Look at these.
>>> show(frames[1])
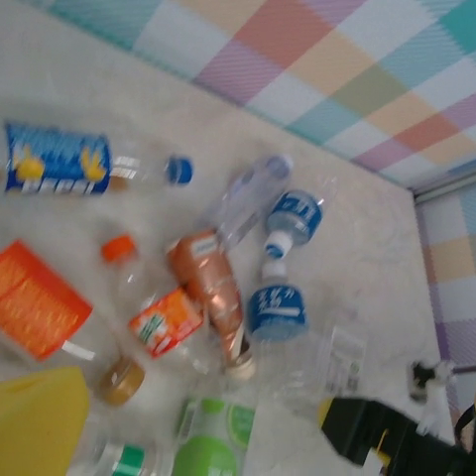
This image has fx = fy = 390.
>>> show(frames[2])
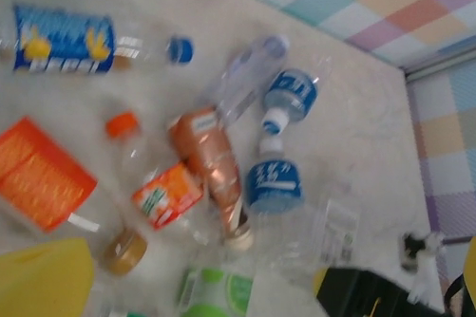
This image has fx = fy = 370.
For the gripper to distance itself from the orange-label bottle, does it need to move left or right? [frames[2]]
Right

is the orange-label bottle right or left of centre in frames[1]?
Left

